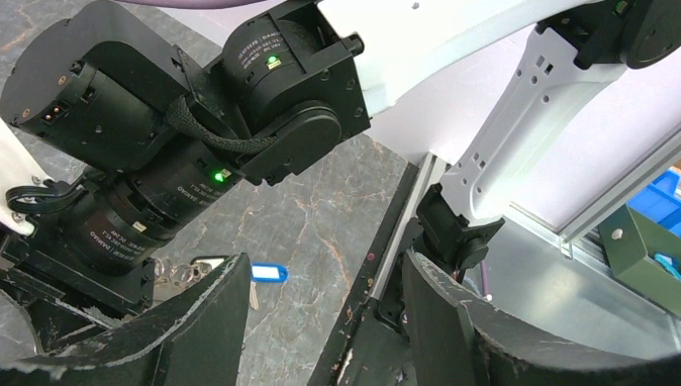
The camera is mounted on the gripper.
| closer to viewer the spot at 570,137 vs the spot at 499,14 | spot at 499,14 |
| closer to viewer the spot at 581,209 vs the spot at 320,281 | spot at 320,281 |
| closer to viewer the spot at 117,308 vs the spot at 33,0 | spot at 117,308 |
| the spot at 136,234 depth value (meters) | 0.24 |
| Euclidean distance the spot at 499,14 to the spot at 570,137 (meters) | 0.55 |
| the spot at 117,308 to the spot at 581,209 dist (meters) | 0.76 |
